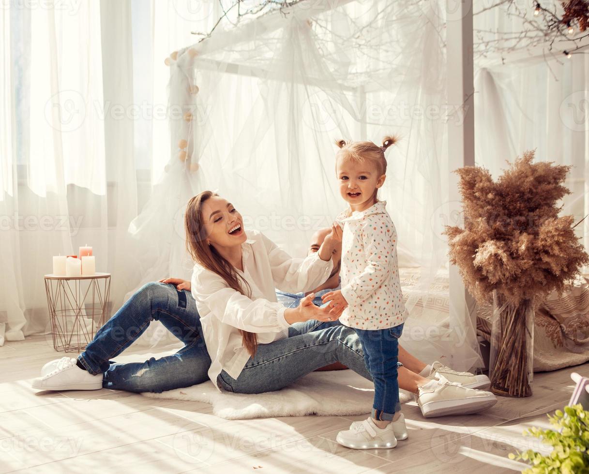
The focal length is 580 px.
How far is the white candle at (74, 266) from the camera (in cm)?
268.6
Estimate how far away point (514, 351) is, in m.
1.93
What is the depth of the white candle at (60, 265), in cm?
270.3
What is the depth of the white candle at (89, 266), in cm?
271.1
